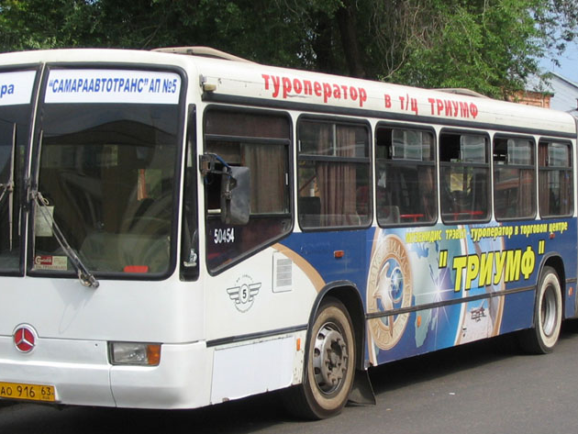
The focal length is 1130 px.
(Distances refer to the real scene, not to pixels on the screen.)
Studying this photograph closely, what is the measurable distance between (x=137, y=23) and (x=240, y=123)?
12.2 meters

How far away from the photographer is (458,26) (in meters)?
19.5

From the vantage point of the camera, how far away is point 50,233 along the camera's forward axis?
8.06 meters

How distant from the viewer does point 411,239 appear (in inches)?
424

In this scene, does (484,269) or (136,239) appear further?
(484,269)

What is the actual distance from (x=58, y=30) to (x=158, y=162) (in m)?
13.2

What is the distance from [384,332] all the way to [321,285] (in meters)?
1.23

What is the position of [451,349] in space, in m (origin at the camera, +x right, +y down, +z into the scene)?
(2.13, 1.73, 14.68)

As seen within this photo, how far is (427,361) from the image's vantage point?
43.5 feet

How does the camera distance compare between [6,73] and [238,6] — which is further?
[238,6]

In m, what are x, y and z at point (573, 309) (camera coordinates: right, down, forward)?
(3.68, 1.20, 14.45)

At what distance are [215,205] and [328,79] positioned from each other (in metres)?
2.09

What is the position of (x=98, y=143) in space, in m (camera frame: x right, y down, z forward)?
(-1.34, -0.51, 7.98)

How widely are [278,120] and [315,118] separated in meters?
0.55

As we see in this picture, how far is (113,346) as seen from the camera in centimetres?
779

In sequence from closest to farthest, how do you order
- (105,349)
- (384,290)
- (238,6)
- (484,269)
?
(105,349) → (384,290) → (484,269) → (238,6)

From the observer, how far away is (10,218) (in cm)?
820

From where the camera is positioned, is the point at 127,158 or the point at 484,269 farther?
the point at 484,269

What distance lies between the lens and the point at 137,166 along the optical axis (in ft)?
25.9

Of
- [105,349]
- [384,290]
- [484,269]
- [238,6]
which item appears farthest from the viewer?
[238,6]

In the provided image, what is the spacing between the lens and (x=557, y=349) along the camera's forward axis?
14150mm

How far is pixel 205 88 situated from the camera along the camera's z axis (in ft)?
26.5

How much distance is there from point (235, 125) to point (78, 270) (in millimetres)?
1608
